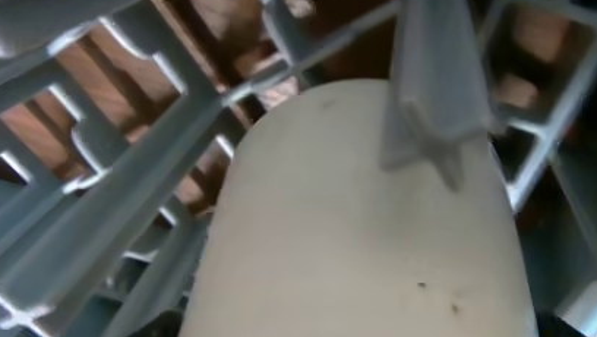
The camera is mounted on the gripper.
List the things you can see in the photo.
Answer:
A pale cup-like object, a grey rack with crossing bars and prongs, and a blurry reddish-brown background.
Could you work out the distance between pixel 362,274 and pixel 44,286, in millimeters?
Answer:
54
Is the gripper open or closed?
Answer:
Can't tell from this view.
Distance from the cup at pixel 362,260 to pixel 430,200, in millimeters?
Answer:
18
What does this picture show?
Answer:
A close-up of a pale, rounded object that looks like an upside-down cup, resting among the grey bars of a plastic rack, with reddish-brown surfaces behind it.
